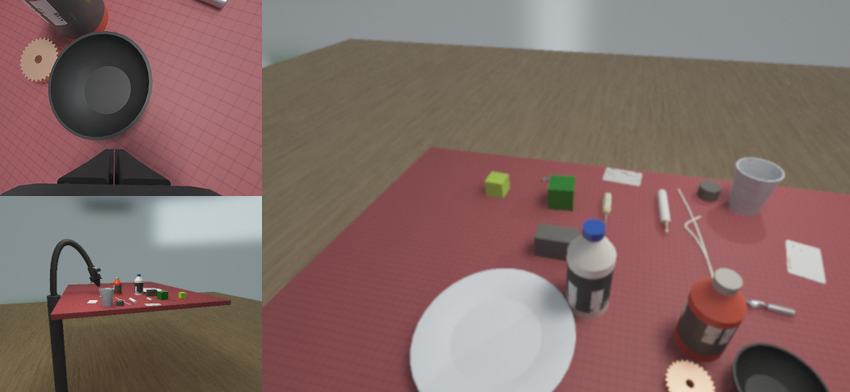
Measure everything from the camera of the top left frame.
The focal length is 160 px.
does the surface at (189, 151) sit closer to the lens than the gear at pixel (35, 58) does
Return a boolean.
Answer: True
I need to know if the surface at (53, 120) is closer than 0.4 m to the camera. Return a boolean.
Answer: True
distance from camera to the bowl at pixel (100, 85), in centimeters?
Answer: Around 17.9 cm.
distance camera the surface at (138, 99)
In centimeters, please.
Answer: Around 16.0 cm.
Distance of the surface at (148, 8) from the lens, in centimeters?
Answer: Around 18.5 cm.
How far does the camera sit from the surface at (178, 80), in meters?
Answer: Around 0.170 m.
